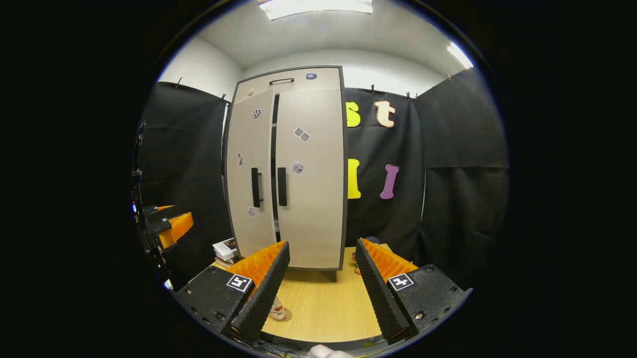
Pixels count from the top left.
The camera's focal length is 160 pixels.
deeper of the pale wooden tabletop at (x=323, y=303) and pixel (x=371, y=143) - Pixel (x=371, y=143)
